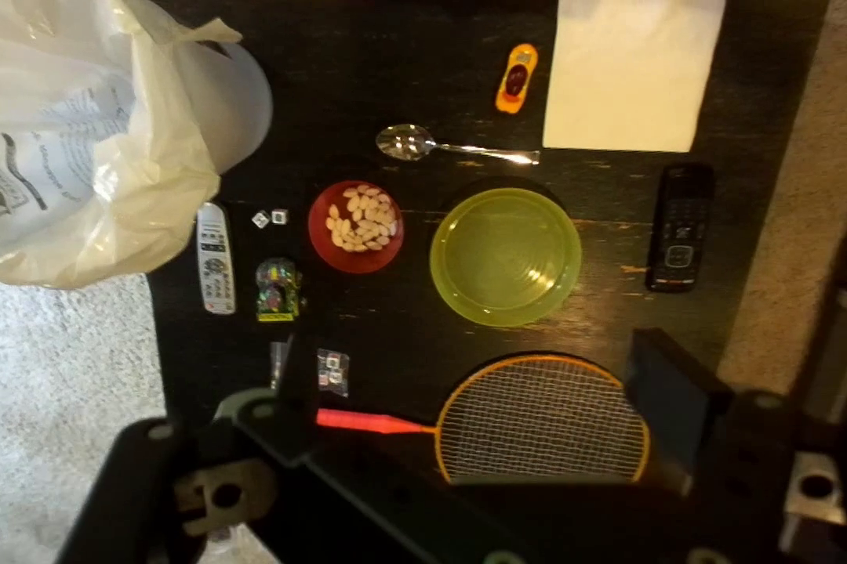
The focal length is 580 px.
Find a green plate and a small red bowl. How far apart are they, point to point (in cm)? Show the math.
Green plate: at (504, 254), depth ≈ 74.8 cm
Small red bowl: at (356, 265), depth ≈ 78.2 cm
Gap in the image plane ≈ 19.4 cm
Depth gap = 78.2 − 74.8 = 3.4 cm
Total distance = √(gap in the image plane² + depth gap²) = √(19.4² + 3.4²) = 19.7 cm
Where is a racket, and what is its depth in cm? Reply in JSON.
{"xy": [543, 414], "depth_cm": 83.2}
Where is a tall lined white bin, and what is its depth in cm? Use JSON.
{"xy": [175, 157], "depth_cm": 47.4}
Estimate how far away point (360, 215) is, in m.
0.757
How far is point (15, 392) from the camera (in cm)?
170.5
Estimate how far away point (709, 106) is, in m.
0.640
